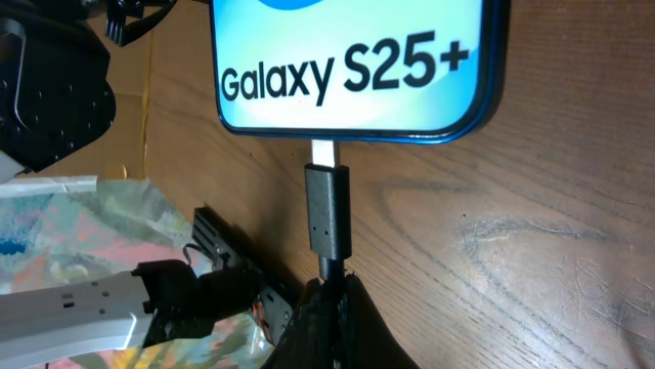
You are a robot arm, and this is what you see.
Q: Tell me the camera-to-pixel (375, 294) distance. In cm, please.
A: about 32.9 centimetres
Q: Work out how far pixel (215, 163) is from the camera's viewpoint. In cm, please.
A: about 55.4 centimetres
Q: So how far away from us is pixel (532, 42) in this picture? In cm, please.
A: about 22.1 centimetres
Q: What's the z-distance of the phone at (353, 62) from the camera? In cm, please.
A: about 6.5 centimetres
